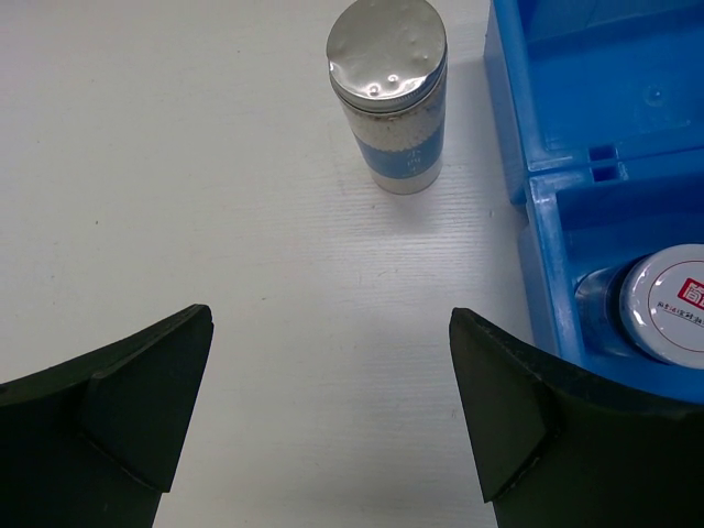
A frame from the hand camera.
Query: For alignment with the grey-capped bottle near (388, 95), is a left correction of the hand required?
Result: Nope.
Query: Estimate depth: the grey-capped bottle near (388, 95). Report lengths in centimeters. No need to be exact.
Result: The camera is 20 cm from the grey-capped bottle near (388, 95).
